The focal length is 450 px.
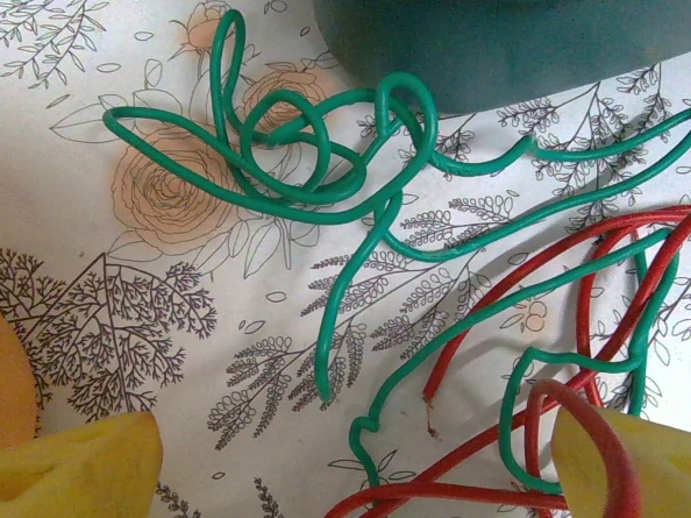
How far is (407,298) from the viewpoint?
0.128 m

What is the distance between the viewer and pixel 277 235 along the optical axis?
0.132 m

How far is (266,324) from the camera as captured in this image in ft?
0.413

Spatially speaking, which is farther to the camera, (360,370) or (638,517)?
(360,370)

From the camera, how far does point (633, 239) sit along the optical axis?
13.2cm

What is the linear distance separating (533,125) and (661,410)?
0.293ft

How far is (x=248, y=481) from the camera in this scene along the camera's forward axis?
0.380 ft

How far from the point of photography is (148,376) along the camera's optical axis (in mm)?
122

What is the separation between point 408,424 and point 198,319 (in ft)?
0.211

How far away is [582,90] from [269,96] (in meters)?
0.100

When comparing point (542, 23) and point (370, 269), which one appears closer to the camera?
point (542, 23)

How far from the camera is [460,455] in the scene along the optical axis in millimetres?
115

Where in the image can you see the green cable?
[323, 371]

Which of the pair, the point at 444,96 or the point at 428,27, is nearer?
the point at 428,27

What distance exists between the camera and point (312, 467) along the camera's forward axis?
117 millimetres

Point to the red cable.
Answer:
[618,469]

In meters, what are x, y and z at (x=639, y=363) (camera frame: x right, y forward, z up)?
(0.077, 0.118, -0.028)

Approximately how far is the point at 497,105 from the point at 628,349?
7.6cm

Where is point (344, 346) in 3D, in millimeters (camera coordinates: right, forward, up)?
(0, 124, -24)
